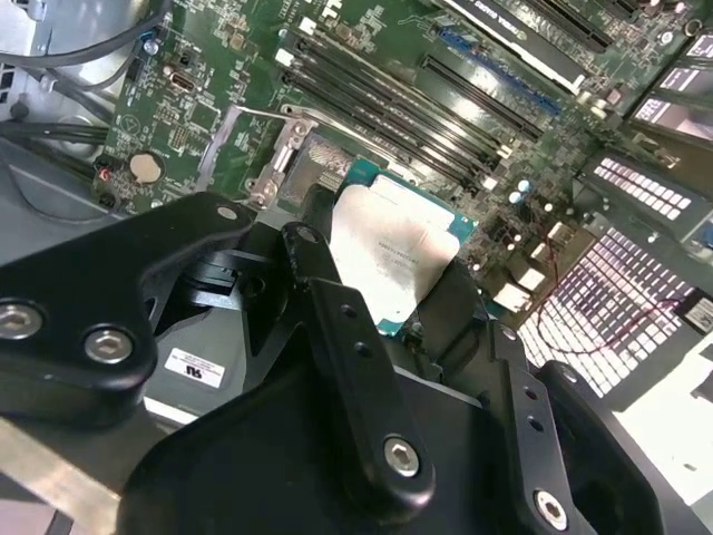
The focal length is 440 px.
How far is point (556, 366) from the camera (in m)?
0.113
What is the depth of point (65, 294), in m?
0.065
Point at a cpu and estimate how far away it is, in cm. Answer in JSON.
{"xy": [392, 254], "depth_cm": 14.3}
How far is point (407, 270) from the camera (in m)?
0.146
